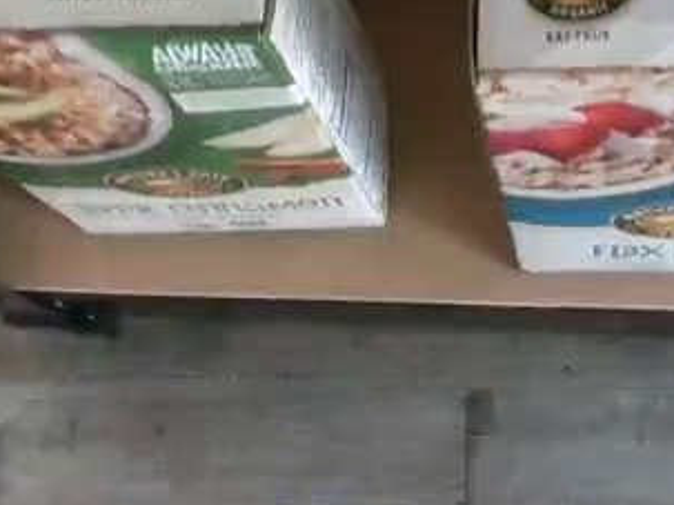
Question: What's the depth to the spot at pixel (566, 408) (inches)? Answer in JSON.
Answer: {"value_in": 23.9}

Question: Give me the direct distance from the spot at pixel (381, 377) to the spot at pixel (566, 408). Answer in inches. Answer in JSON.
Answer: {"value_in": 3.5}

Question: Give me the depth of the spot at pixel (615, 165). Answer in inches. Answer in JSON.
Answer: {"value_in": 16.1}

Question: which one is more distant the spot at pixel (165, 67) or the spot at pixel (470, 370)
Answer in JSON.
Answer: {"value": "spot at pixel (470, 370)"}

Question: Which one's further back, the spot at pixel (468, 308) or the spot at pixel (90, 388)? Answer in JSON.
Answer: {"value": "spot at pixel (90, 388)"}

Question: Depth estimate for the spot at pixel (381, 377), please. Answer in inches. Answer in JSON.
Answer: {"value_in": 24.8}

